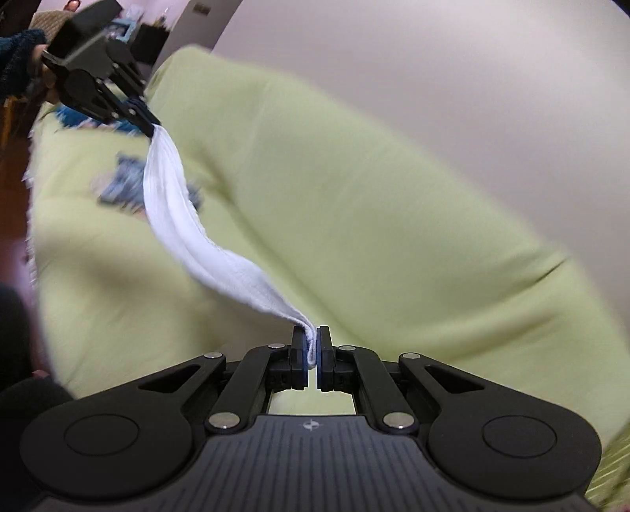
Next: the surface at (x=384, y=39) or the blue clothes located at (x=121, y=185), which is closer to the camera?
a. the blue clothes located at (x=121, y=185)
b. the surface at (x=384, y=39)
a
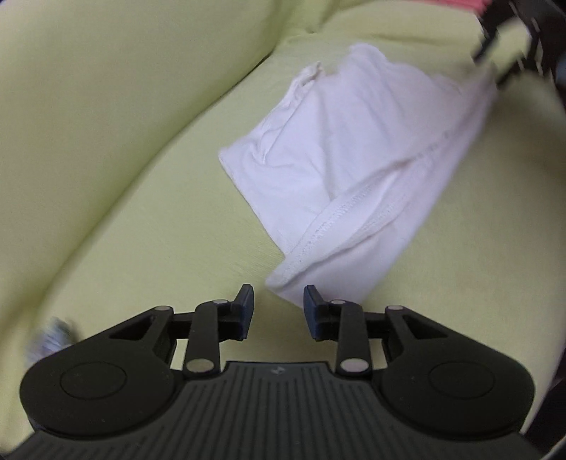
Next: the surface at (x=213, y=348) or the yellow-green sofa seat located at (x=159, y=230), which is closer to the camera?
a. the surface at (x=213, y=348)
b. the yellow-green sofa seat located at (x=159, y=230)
a
